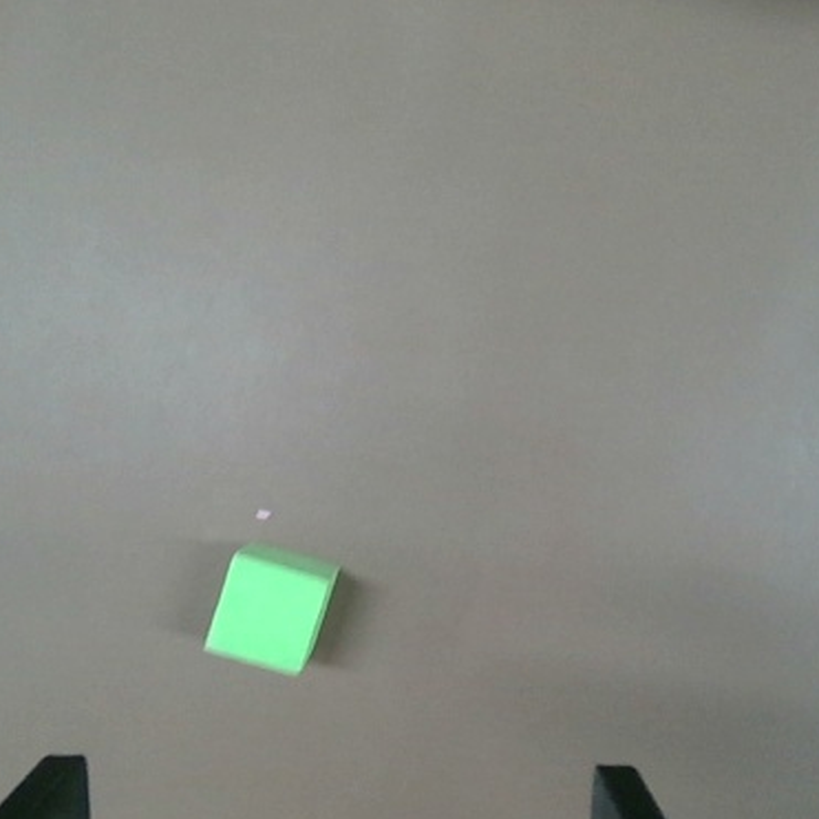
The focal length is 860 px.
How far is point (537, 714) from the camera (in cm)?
56.2
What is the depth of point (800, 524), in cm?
55.0
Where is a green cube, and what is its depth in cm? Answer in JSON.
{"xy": [279, 590], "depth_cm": 50.6}
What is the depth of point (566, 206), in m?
0.547
